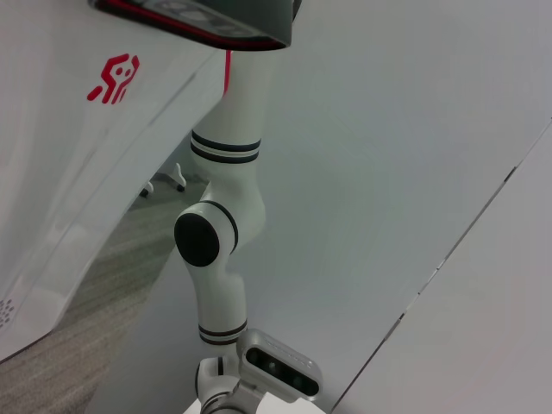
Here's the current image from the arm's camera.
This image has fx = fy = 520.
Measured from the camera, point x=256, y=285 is 0.922 m away.
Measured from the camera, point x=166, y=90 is 0.330 m away.
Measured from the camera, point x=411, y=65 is 0.776 m away.
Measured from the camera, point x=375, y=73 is 0.793 m away.
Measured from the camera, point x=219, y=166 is 0.506 m away.
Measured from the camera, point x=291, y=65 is 0.829 m away.
